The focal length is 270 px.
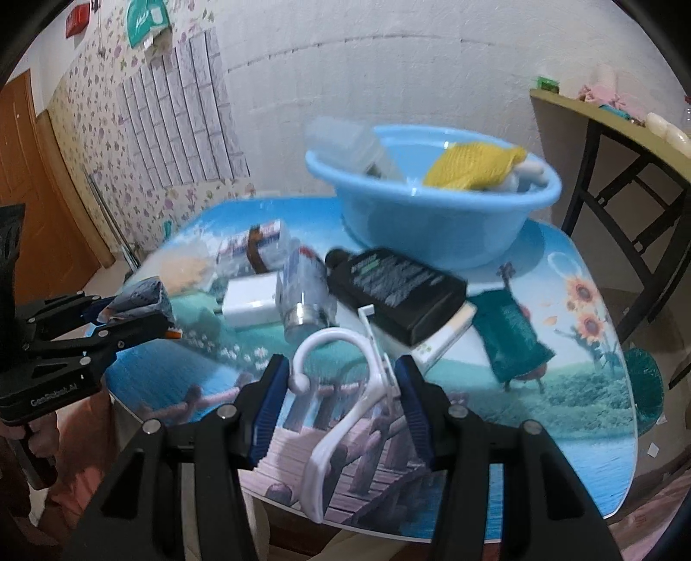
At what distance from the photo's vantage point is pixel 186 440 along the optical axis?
0.210ft

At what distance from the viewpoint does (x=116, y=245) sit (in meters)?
1.403

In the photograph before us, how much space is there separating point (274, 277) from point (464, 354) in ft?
0.516

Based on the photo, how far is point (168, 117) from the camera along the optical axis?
69.3 cm

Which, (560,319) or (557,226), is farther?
(557,226)

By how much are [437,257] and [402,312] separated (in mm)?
84

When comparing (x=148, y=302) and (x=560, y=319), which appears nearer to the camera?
(x=148, y=302)

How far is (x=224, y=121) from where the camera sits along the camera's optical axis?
699 mm

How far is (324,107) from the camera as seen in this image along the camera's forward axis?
2.043ft

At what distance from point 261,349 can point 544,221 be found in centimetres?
90.9

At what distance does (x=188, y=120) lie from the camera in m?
0.699

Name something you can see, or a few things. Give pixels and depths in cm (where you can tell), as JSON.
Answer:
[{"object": "teal packet", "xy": [514, 337], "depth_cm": 16.2}, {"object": "blue basin", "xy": [432, 207]}, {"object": "white plastic hanger", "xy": [375, 389]}, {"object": "clear container", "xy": [346, 143]}, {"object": "yellow cloth", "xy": [471, 166], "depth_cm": 15.2}, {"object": "clear jar", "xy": [307, 294]}]

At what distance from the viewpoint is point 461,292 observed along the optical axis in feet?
0.519

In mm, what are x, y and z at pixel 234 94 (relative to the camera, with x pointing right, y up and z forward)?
(-342, 624, 619)

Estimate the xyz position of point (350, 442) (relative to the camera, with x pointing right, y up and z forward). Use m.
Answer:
(0.004, -0.088, 0.137)

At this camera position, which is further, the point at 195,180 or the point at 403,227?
the point at 195,180

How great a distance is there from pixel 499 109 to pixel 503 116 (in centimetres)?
2.3

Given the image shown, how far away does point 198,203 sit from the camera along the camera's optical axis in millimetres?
991
